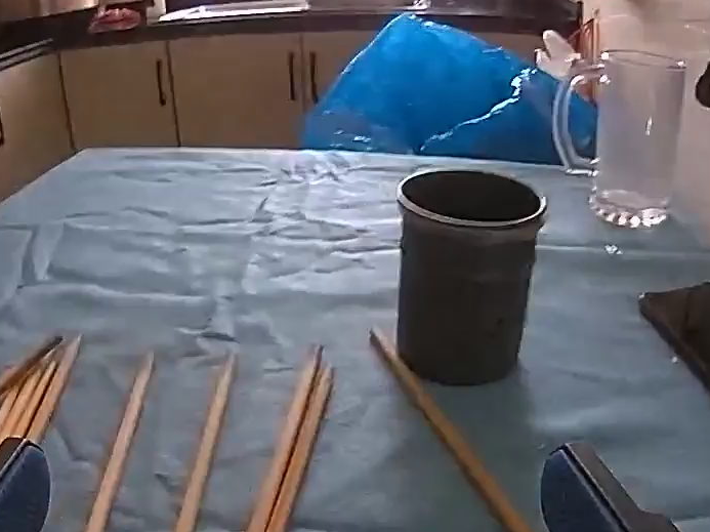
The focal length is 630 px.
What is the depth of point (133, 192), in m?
0.622
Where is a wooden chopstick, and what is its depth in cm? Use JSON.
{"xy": [512, 517], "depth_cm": 24.6}
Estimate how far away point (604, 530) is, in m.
0.081
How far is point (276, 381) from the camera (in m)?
0.349
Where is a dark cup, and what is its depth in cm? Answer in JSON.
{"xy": [472, 226], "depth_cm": 29.1}
